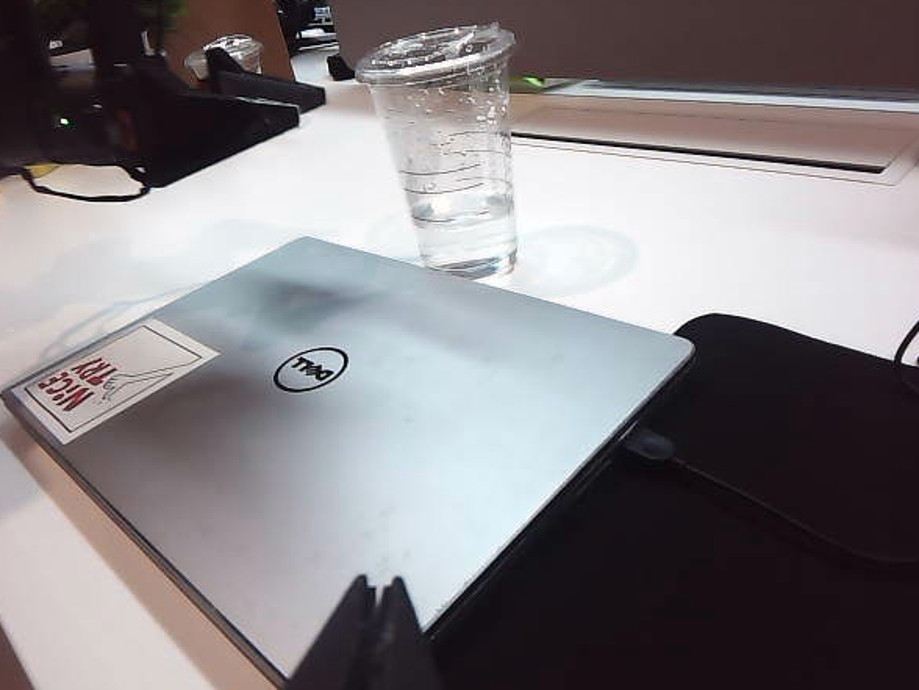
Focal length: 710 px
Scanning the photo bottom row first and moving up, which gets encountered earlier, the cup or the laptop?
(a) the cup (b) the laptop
(b)
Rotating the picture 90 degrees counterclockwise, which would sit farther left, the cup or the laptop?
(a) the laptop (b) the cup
(b)
